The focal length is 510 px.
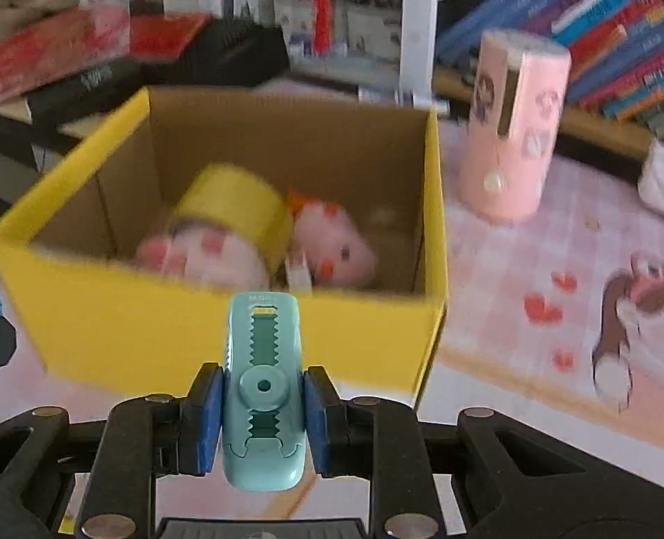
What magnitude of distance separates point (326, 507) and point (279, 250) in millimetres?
171

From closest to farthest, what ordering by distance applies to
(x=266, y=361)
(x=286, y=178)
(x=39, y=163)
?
(x=266, y=361)
(x=286, y=178)
(x=39, y=163)

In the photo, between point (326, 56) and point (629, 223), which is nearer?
point (629, 223)

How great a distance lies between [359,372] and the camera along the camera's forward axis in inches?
9.78

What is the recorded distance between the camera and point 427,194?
31.2 cm

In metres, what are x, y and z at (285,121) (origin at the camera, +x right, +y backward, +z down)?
(-0.035, -0.394, -0.117)

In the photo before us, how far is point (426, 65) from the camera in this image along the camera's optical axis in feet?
2.034

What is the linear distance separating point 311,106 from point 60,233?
0.209 m

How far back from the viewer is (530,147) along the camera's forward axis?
0.421 metres

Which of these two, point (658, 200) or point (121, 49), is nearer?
point (658, 200)

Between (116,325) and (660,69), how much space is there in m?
0.673

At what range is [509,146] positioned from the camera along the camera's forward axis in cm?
42.3

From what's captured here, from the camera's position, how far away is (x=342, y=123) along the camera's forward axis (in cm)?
38.8

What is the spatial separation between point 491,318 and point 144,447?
33.7 centimetres

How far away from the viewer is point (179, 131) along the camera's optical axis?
0.412 metres

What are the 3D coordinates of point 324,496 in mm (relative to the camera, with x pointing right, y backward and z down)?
(-1, -264, 125)

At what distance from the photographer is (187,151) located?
0.424 m

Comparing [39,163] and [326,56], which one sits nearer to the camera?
[326,56]

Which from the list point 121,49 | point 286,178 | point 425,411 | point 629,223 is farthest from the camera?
point 121,49

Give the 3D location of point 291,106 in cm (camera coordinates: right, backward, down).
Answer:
(-3.0, -38.6, -12.7)

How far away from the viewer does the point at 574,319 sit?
0.377 metres

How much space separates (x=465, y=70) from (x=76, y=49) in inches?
23.84

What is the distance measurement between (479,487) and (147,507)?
50 millimetres
